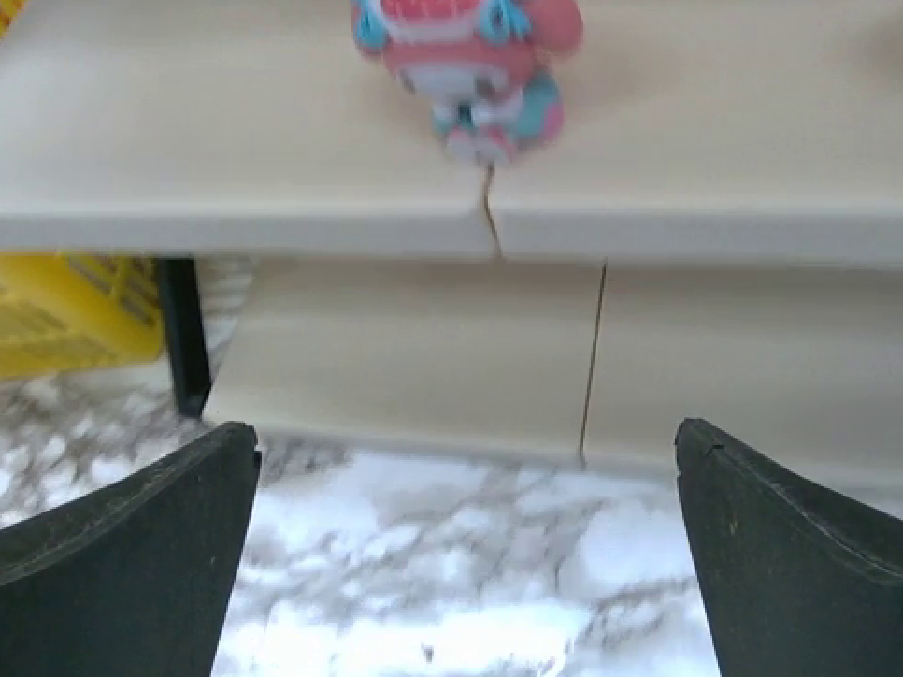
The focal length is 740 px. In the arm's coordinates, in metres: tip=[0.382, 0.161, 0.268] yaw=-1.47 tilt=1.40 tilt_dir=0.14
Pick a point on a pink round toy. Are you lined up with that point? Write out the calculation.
Pink round toy: at (464, 19)
Spot straight below the gripper: (607, 631)
Gap right in the image ≈ 0.010 m, ignoring height (the point only appears left of the landing spot because of the viewpoint)
Gap up in the image ≈ 0.083 m
Image right, in the arm's axes = (cos(yaw), sin(yaw)) = (cos(-1.47), sin(-1.47)) = (0.101, -0.995)
Image up, in the arm's axes = (-sin(yaw), cos(yaw)) = (0.995, 0.101)
Move = gap right × image right + gap up × image up = 0.010 × (0.101, -0.995) + 0.083 × (0.995, 0.101) = (0.084, -0.002) m
Goal = tip + move = (0.382, 0.161) + (0.084, -0.002) = (0.466, 0.159) m
Distance to move = √(0.084² + (-0.002)²) = 0.084 m
Lined up (within 0.02 m)? 0.084 ≥ 0.02, so no
